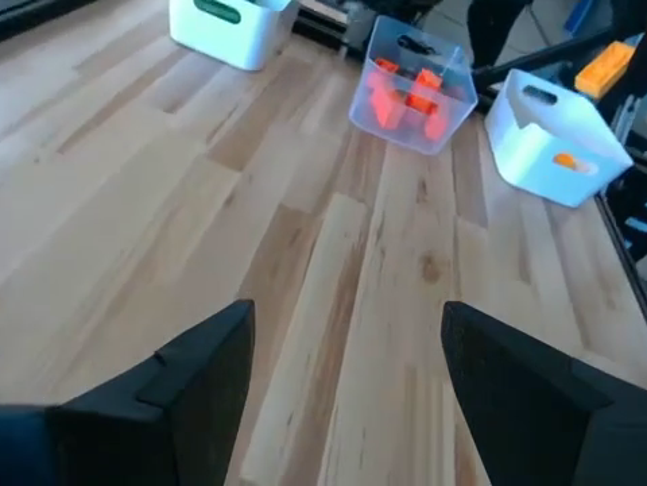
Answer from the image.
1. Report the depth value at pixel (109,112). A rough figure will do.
about 41 cm
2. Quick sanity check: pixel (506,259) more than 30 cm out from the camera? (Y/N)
Y
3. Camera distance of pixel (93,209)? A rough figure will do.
about 32 cm
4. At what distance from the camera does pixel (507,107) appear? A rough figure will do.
about 61 cm
